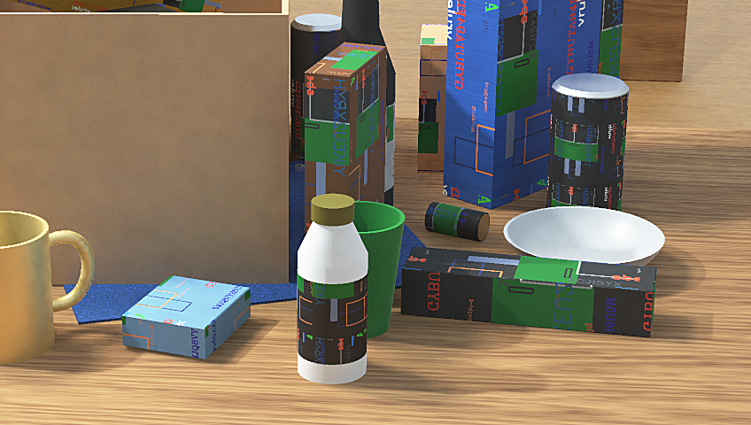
the bottle @ (332,295) camera depth:
124 centimeters
camera range to the bowl @ (584,235):
152 centimeters
closer to camera (the box @ (529,291) vs the point at (294,170)):
the box @ (529,291)
depth to the point at (552,322):
136 centimeters
the mug @ (33,284) camera distance:
128 centimeters
